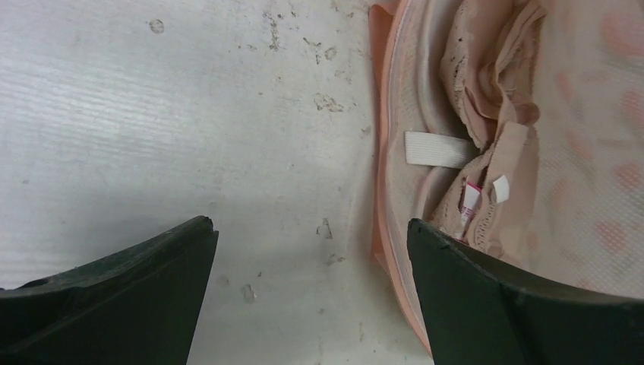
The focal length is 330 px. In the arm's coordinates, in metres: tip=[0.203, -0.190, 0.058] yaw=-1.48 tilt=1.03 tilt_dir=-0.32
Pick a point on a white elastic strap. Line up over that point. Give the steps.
White elastic strap: at (432, 150)
Where the gripper would land: (267, 217)
Offset right in the image ≈ 0.112 m
Offset up in the image ≈ 0.044 m
Image right, in the arm's axes = (cos(yaw), sin(yaw)) = (cos(-1.48), sin(-1.48)) = (0.091, -0.996)
Image up, in the arm's axes = (-sin(yaw), cos(yaw)) = (0.996, 0.091)
Move = offset right * image right + offset up * image up = 0.112 * (0.091, -0.996) + 0.044 * (0.996, 0.091) = (0.054, -0.108) m
Target = tip + move = (0.203, -0.190) + (0.054, -0.108) = (0.257, -0.298) m
Distance to move = sqrt(0.054^2 + (-0.108)^2) = 0.121 m
Lined up before the move (within 0.02 m)? 0.121 >= 0.02, so no
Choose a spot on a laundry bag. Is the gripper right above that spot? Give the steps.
Laundry bag: at (510, 76)
Where the gripper would land: (267, 217)
Offset right in the image ≈ 0.168 m
Offset up in the image ≈ 0.100 m
Image right, in the arm's axes = (cos(yaw), sin(yaw)) = (cos(-1.48), sin(-1.48)) = (0.091, -0.996)
Image up, in the arm's axes = (-sin(yaw), cos(yaw)) = (0.996, 0.091)
Move = offset right * image right + offset up * image up = 0.168 * (0.091, -0.996) + 0.100 * (0.996, 0.091) = (0.115, -0.158) m
Target = tip + move = (0.203, -0.190) + (0.115, -0.158) = (0.318, -0.348) m
Distance to move = sqrt(0.115^2 + (-0.158)^2) = 0.195 m
Lined up (within 0.02 m)? 0.195 >= 0.02, so no
